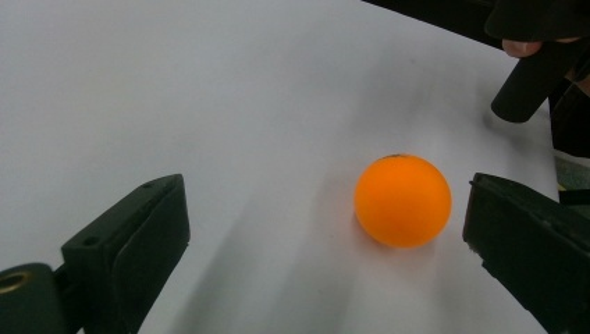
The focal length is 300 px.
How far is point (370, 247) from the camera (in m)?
0.139
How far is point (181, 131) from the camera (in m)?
0.166
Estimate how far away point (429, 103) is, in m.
0.217
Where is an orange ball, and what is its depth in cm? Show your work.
Location: (402, 192)
Edges: (355, 201), (451, 201)
Size in pixels = 451 − 355 = 96 px
Physical size ≈ 3.8 cm
Depth = focal length × physical size / size in pixels = 300 × 3.8 / 96 = 11.9 cm
